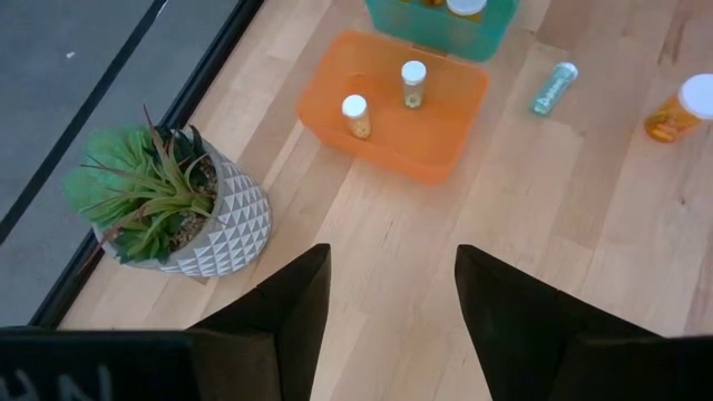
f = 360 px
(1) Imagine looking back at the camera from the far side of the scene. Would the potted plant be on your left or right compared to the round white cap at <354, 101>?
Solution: right
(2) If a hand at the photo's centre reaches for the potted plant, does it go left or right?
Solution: left
